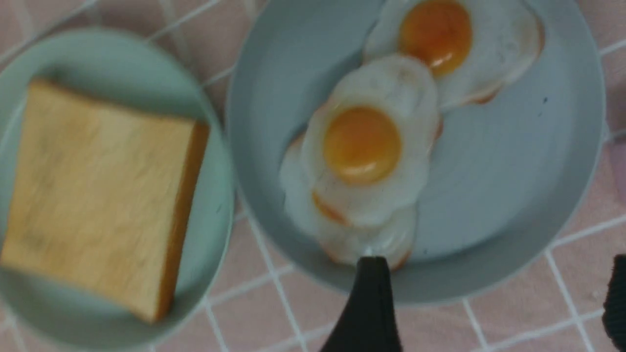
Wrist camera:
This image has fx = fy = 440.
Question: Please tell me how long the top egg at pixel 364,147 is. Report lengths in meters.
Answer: 0.094

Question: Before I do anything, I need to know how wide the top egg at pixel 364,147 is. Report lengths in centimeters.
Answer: 6.6

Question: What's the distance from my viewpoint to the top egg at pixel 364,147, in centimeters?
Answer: 22.7

